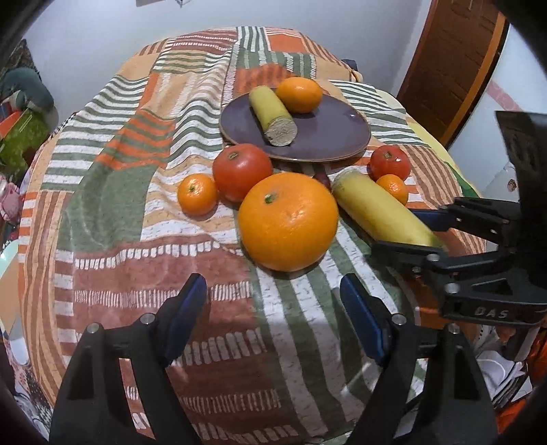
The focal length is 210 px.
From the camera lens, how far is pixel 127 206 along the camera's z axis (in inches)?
6.14

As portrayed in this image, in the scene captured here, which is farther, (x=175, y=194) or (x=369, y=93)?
(x=369, y=93)

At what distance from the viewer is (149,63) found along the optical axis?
314mm

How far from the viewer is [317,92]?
0.807ft

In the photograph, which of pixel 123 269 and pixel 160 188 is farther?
pixel 160 188

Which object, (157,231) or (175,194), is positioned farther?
(175,194)

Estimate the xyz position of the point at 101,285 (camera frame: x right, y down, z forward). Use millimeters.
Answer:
(-142, 53, 123)

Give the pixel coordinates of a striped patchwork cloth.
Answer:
(137, 205)

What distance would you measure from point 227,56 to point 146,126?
0.842ft

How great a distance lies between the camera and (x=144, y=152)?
8.32 inches

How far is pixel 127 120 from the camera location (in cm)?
24.8

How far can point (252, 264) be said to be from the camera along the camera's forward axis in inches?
5.65

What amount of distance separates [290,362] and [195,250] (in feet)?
0.320

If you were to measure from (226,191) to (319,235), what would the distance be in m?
0.081

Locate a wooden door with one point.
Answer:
[455,65]

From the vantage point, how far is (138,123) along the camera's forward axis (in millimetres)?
216

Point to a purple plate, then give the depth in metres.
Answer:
[328,137], 0.242 metres

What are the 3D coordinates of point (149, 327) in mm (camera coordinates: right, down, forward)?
(-49, 42, 65)

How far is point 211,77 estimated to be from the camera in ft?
0.921

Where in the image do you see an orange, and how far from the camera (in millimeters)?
(299, 94), 241 millimeters

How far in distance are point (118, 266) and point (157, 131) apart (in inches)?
7.65
